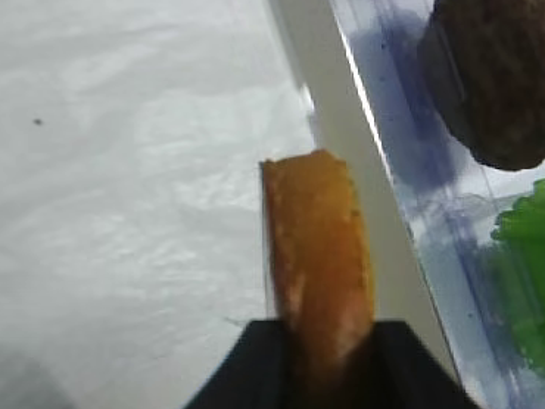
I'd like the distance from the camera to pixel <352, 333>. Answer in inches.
That's 4in.
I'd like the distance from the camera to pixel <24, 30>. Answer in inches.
That's 10in.
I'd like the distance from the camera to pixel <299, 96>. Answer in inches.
That's 12in.
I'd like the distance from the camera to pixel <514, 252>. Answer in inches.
That's 13in.
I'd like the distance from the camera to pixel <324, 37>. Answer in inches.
That's 12in.
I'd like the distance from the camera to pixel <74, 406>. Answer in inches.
That's 9in.
